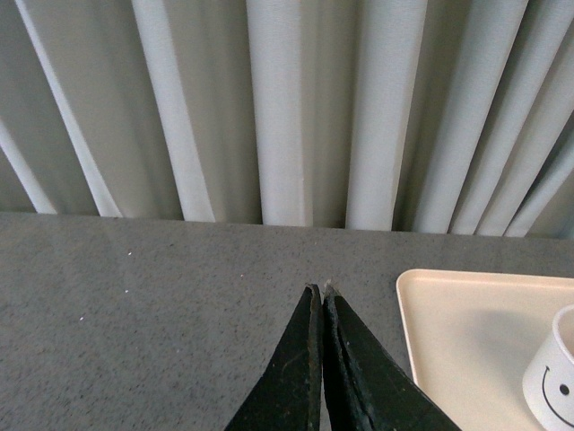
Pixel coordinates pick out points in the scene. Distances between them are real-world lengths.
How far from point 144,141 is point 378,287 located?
0.387m

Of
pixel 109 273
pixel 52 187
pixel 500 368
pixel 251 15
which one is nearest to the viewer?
pixel 500 368

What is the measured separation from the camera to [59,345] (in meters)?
0.371

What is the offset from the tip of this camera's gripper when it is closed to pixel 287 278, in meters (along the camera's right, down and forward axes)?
(-0.007, 0.052, 0.354)

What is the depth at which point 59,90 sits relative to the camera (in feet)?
1.388

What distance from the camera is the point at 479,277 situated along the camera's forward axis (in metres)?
0.444

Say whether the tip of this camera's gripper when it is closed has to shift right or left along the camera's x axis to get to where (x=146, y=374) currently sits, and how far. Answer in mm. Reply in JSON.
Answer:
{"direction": "left", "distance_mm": 143}

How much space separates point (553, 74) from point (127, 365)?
0.535 metres

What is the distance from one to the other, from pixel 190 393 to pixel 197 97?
32.9 centimetres

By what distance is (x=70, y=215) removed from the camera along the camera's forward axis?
585mm

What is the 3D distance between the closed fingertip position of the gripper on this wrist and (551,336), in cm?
27.8

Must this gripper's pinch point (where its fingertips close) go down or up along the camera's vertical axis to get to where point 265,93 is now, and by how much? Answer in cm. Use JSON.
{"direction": "up", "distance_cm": 17.3}

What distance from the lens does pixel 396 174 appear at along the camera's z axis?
482mm

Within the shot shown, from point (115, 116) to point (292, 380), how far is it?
19.87 inches

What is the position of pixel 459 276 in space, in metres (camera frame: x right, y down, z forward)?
(0.217, 0.069, 0.445)

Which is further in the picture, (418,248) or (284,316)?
(418,248)

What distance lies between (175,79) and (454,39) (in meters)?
0.322

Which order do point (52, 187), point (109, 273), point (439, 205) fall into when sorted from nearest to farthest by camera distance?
point (109, 273) < point (439, 205) < point (52, 187)

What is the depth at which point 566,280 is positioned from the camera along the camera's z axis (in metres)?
0.434

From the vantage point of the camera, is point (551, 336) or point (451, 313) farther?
point (451, 313)

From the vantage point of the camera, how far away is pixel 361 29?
1.297 feet

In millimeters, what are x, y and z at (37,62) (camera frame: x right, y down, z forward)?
(-322, -205, 459)

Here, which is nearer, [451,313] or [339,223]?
[451,313]

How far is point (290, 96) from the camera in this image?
1.372 ft

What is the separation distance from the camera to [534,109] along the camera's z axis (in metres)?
0.404

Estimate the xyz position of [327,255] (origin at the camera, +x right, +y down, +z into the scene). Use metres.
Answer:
(0.057, 0.047, 0.496)

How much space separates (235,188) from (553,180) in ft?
1.422
